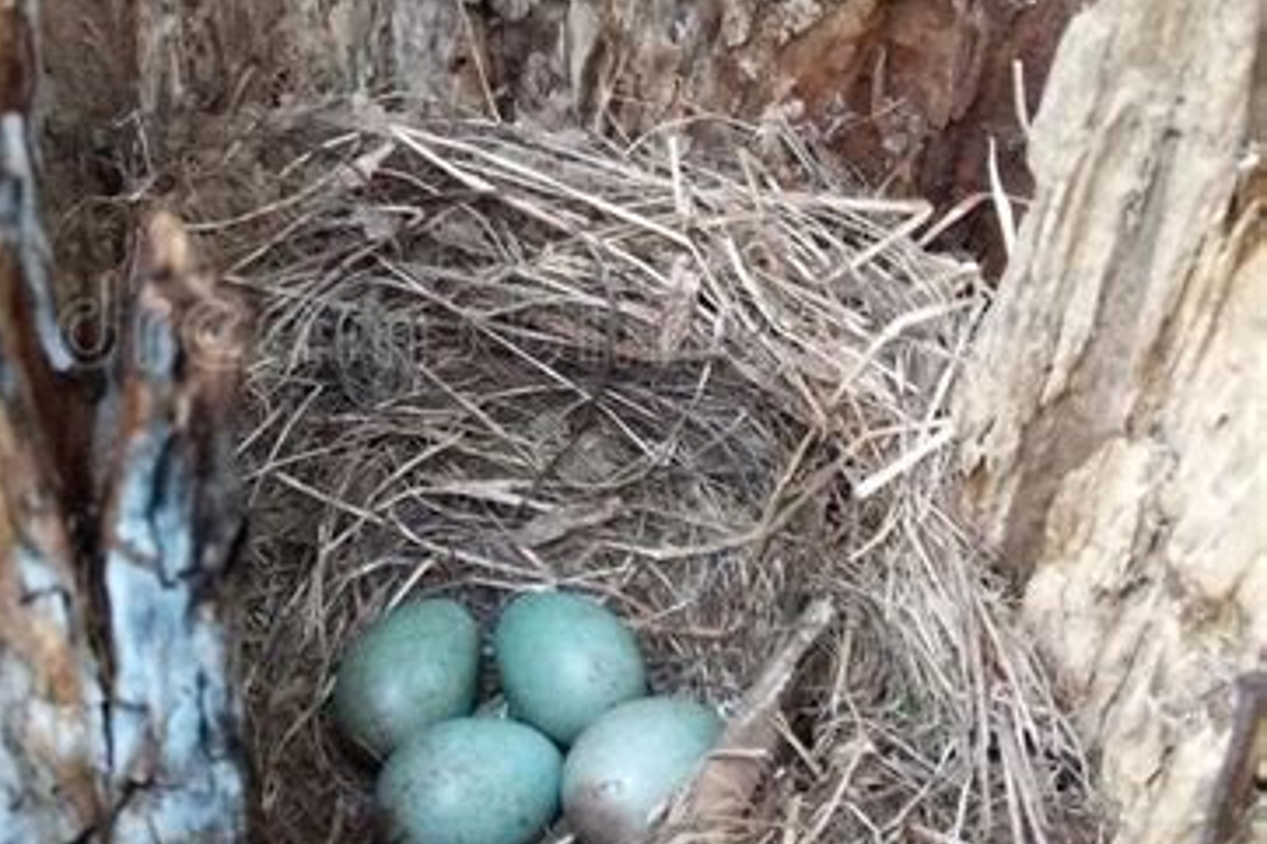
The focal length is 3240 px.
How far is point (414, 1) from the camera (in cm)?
51.4
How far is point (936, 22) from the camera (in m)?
0.488
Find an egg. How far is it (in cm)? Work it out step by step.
Position in the image: (467, 796)
Edges: (383, 831), (558, 754)
Span in pixels = sqrt((558 - 383)**2 + (831 - 754)**2) = 191 px
Physical span ~ 2.8 cm
Distance = focal length * physical span / span in pixels = 3240 * 2.8 / 191 = 47.5 cm
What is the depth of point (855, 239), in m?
0.507
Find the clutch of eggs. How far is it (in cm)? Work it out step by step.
Position in the image: (519, 751)
Edges: (337, 723), (719, 737)
Span in pixels = sqrt((719 - 337)**2 + (737 - 723)**2) = 382 px
Physical span ~ 5.8 cm
Distance = focal length * physical span / span in pixels = 3240 * 5.8 / 382 = 49.2 cm
